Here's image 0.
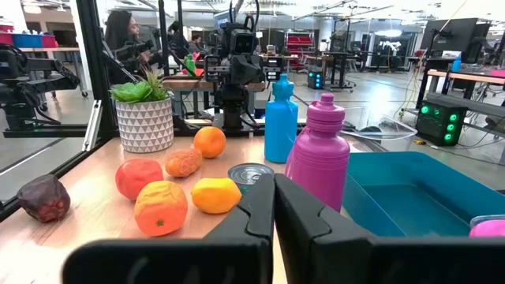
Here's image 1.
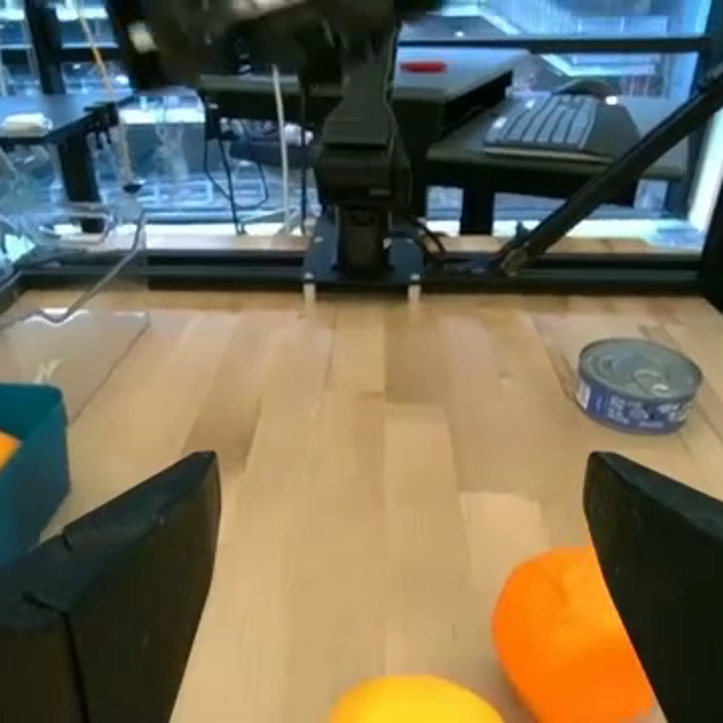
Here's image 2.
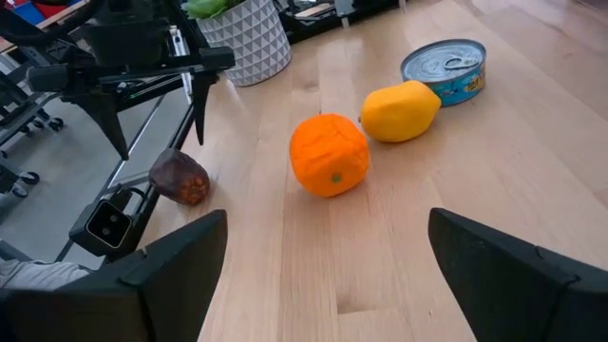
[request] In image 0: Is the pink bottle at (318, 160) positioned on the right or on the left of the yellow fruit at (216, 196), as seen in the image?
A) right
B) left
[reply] A)
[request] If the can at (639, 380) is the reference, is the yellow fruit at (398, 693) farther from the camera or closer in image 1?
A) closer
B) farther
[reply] A)
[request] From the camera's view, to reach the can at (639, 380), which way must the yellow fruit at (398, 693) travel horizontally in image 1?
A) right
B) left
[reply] A)
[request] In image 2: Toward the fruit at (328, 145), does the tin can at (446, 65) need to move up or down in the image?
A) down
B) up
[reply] A)
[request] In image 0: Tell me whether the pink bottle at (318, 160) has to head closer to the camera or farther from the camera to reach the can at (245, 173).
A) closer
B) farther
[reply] B)
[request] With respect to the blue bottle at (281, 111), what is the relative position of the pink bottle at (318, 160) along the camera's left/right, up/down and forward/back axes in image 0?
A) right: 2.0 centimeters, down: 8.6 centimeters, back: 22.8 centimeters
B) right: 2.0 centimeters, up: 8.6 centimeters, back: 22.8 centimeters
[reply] A)
